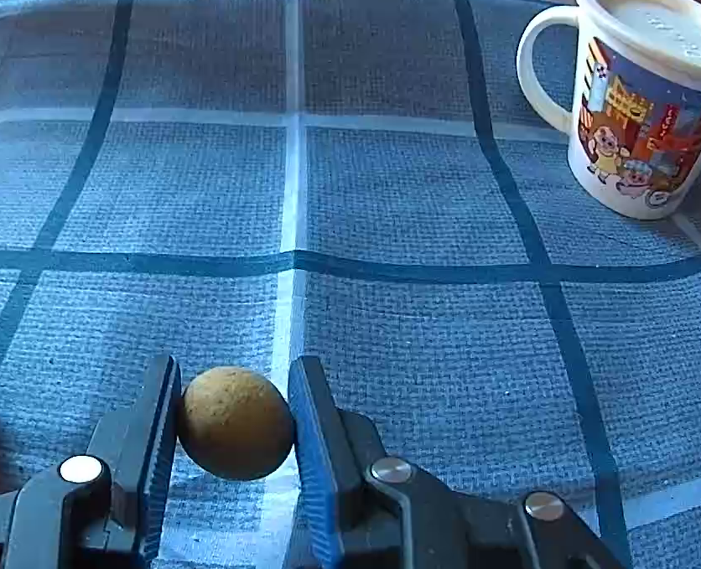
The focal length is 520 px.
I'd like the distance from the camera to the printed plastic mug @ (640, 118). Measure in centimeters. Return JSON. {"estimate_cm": 19.3}
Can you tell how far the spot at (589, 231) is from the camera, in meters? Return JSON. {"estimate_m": 0.224}
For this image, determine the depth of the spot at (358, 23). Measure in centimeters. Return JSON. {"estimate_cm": 26.6}
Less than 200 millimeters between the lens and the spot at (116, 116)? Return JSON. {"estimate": false}
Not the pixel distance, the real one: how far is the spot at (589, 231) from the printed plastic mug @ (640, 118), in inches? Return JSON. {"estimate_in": 2.3}
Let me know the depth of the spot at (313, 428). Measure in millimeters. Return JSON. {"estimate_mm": 95}
